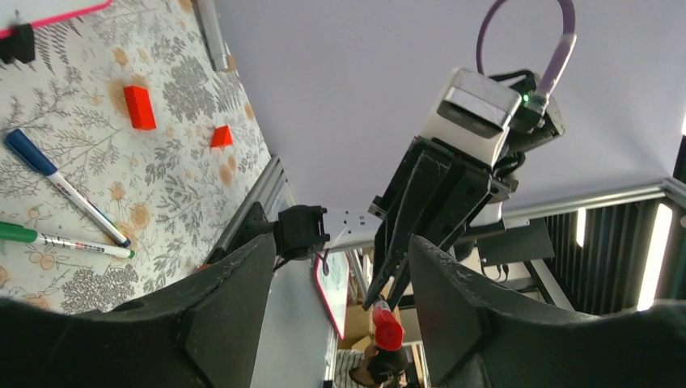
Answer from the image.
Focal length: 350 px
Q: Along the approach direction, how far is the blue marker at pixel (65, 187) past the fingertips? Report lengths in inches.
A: Roughly 4.9 in.
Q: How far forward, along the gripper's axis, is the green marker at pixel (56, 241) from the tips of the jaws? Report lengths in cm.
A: Roughly 7.8 cm.
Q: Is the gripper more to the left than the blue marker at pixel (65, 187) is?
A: Nope.
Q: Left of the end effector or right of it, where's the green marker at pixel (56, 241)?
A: Left.
